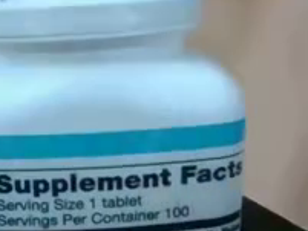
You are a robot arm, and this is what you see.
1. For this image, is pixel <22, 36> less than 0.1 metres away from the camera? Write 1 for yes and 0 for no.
1
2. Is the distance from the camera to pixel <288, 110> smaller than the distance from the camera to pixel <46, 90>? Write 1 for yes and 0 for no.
0
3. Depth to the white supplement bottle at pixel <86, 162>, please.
0.066 metres
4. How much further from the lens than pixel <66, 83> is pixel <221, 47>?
0.392 metres
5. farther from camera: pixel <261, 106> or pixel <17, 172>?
Pixel <261, 106>
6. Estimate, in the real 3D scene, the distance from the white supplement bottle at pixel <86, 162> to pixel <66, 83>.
0.011 metres
